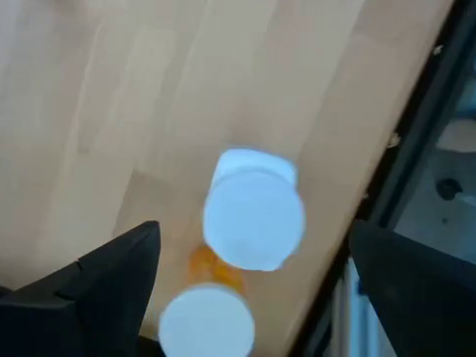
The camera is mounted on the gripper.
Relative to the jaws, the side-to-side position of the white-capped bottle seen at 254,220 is 0.2 cm right.
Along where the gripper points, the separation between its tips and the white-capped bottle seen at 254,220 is 1.4 cm.
